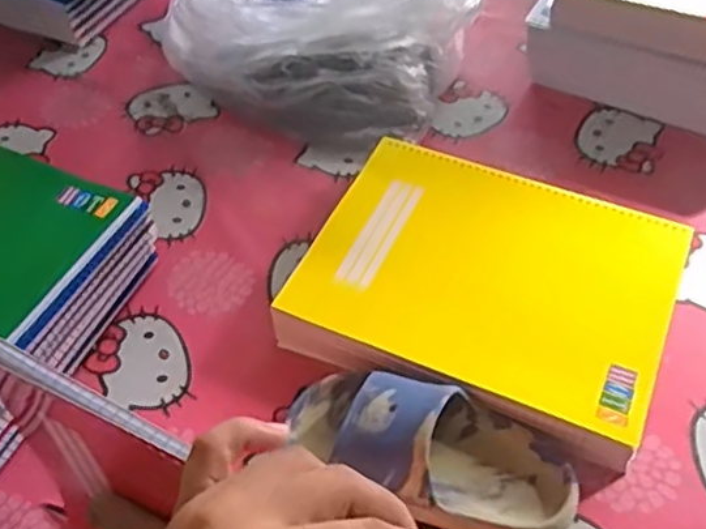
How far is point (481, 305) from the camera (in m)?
0.559
